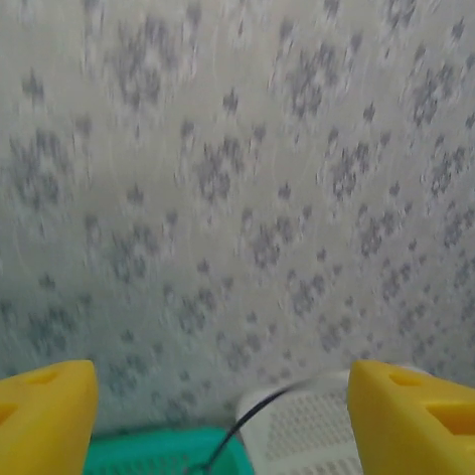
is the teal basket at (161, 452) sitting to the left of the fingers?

yes

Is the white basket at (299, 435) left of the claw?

no

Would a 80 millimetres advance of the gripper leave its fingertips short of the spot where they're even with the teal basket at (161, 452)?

yes

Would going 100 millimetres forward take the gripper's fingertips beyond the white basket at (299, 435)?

no

